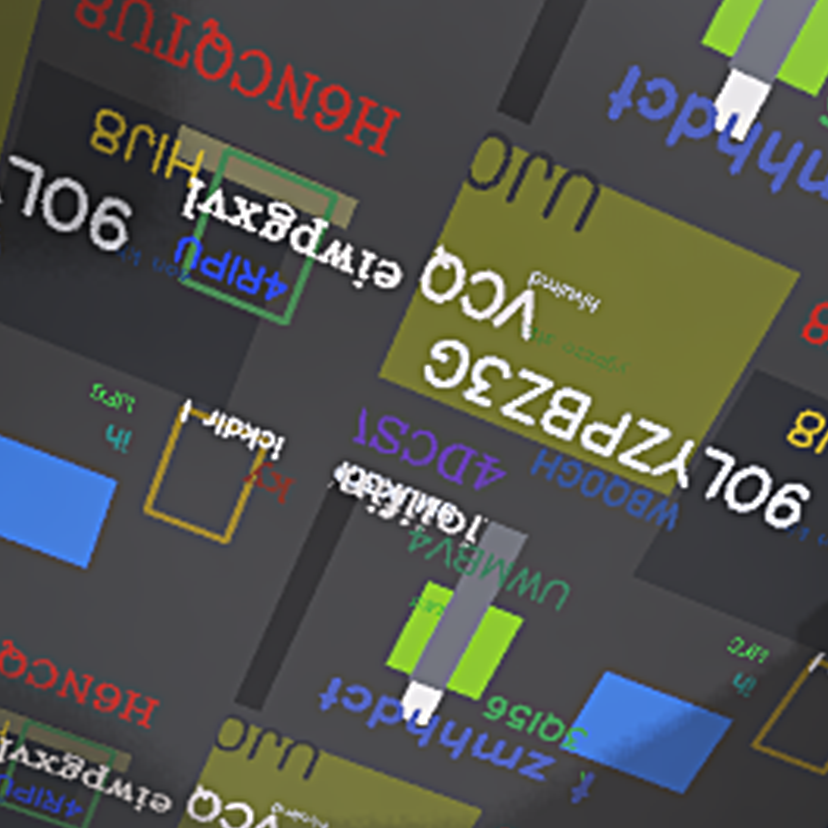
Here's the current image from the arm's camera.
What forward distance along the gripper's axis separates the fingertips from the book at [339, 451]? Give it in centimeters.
Around 1.7 centimeters forward.

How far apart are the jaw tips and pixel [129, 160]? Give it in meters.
I estimate 0.046 meters.

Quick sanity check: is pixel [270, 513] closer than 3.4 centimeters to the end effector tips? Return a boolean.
True

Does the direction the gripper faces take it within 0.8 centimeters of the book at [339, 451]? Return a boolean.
False

